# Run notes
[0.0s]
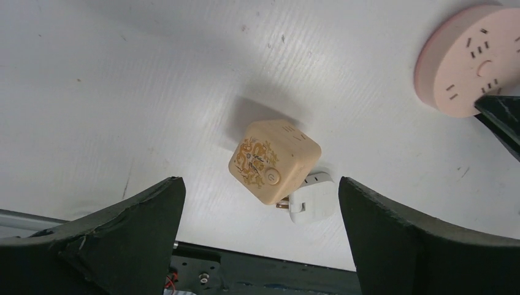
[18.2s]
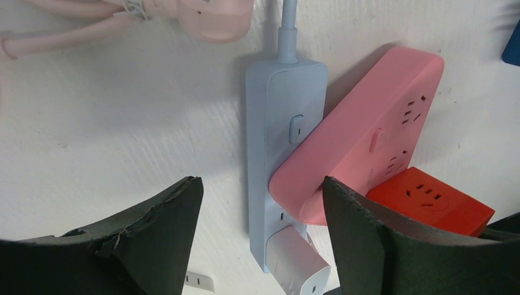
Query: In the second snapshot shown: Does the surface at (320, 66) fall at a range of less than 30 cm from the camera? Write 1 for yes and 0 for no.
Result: 1
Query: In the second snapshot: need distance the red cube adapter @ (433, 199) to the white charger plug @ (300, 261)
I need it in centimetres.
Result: 9.7 cm
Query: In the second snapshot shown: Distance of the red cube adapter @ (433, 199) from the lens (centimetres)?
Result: 17.6 cm
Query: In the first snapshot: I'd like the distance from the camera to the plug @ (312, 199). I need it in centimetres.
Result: 31.3 cm
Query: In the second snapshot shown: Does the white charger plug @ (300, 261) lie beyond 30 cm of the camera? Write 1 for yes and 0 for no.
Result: 0
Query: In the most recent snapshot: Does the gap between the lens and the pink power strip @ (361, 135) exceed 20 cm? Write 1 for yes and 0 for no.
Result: 0
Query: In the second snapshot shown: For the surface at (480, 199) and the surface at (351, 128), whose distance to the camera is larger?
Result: the surface at (480, 199)
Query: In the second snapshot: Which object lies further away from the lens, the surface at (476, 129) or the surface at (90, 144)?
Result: the surface at (476, 129)
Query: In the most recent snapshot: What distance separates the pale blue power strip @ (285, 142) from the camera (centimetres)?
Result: 15.7 cm
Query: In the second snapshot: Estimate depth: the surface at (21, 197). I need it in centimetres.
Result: 17.2 cm
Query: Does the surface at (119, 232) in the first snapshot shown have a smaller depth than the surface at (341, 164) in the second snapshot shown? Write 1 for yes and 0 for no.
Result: 1
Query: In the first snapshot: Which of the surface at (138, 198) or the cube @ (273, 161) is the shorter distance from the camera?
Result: the surface at (138, 198)
